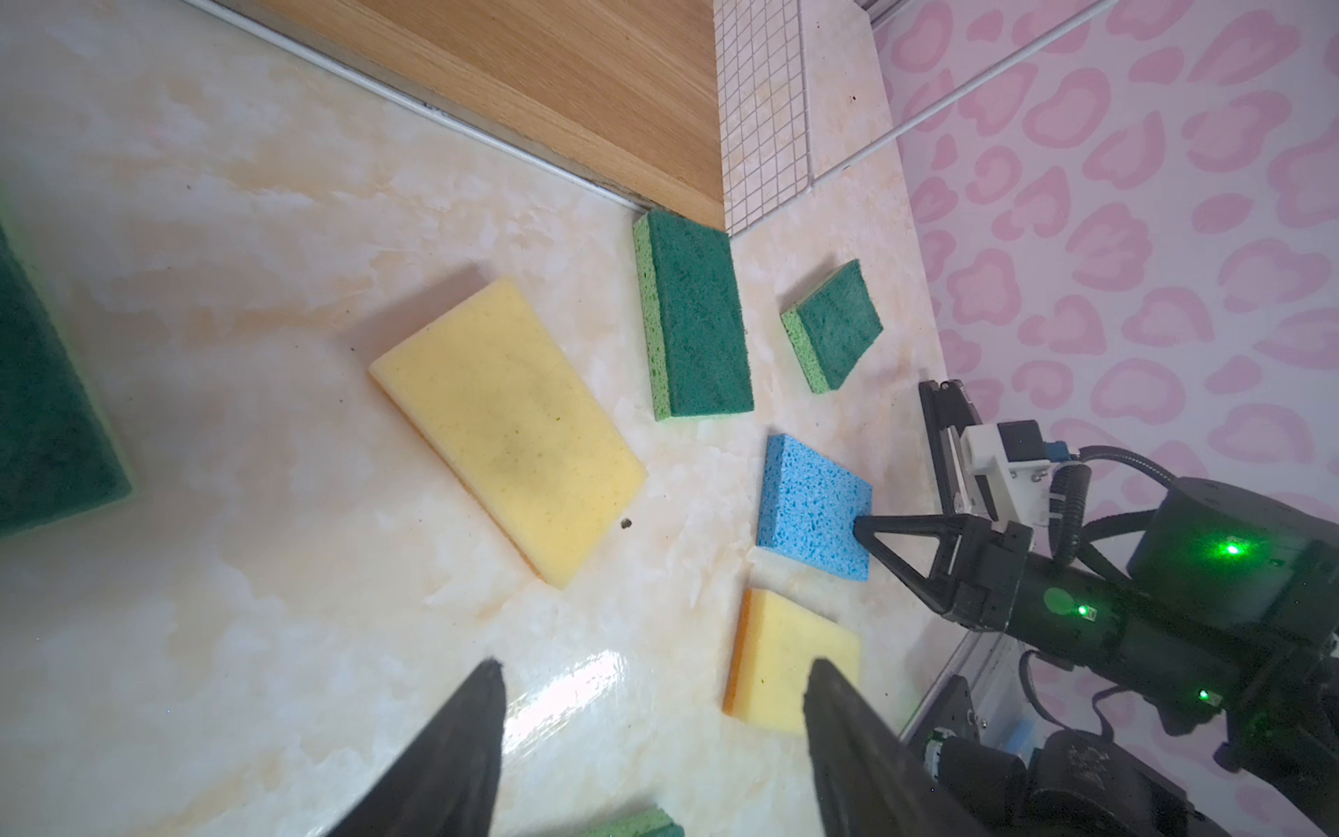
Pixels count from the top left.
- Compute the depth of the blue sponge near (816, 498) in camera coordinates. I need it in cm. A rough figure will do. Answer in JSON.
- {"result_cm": 34}
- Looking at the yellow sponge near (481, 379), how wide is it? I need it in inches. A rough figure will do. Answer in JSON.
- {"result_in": 3}
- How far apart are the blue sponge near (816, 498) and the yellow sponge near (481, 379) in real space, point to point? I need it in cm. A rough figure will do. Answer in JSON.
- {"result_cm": 25}
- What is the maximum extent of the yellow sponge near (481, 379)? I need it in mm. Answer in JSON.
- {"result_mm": 113}
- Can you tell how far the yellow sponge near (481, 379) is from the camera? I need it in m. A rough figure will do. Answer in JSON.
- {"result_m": 0.19}
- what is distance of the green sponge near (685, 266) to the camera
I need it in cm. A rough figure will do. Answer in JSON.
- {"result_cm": 28}
